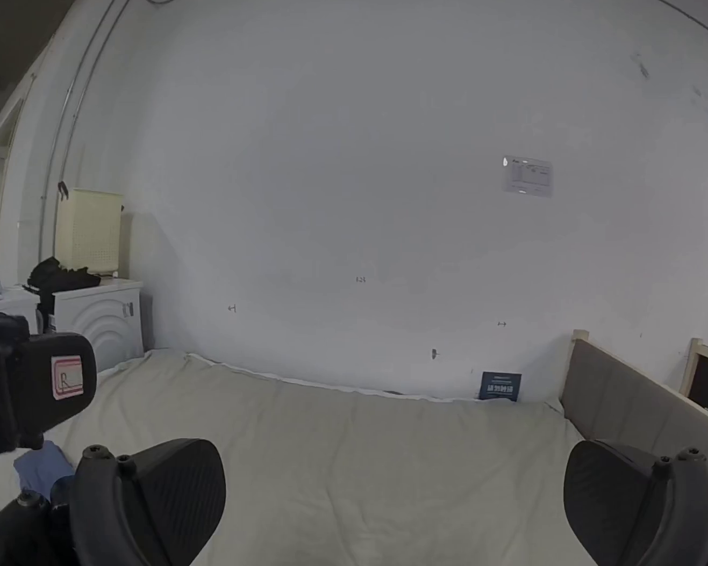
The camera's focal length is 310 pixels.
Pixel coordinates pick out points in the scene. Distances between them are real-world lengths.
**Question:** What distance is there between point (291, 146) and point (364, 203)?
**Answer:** Estimated: 0.46 meters.

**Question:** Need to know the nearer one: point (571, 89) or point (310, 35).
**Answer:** Going with point (571, 89).

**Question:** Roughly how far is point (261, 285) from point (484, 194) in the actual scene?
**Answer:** roughly 1.07 meters

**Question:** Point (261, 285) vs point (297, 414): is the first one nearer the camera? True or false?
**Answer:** false

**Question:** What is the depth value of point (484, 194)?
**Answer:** 1.15 meters or so.

